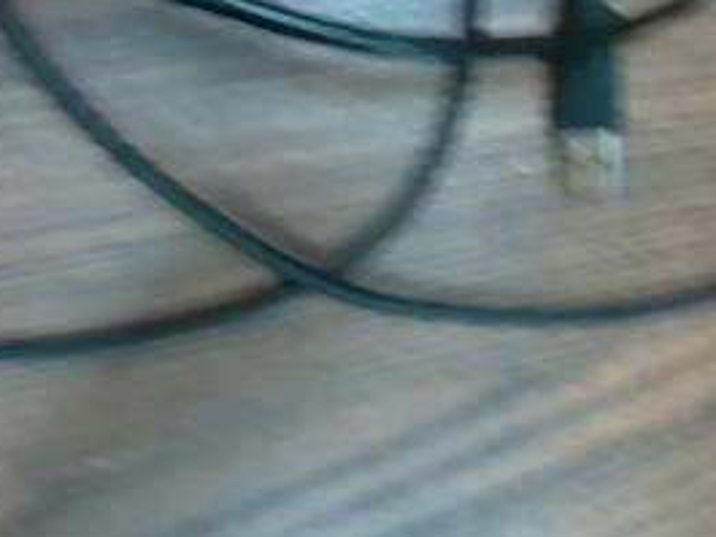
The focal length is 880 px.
(1) Can you tell how far the spot at pixel (547, 333) is from the camera in mm? A rough figure will do. Leave out the unit.
Solution: 200
(2) Checking: how far is the spot at pixel (341, 435) from the spot at pixel (228, 120) in mm? A rough figure will do. Leave out the unit.
Solution: 72
(3) How far away does the spot at pixel (317, 122) sit from the point where this was shot in mm? A rough figure will do. Leave out the unit.
Solution: 191
(4) Where along the depth axis is the spot at pixel (341, 435), counting from the camera in mm? A rough figure will do. Leave out the unit.
Solution: 199
(5) does the spot at pixel (158, 176) exceed 330 mm in distance from the camera
Solution: no
(6) please estimate depth for the spot at pixel (228, 120)
(Unit: mm) A rough figure will do. Leave out the unit.
Solution: 190
(7) What's the z-distance of the spot at pixel (398, 125) from the camera in mm? A rough figure will do. Leave out the unit.
Solution: 192
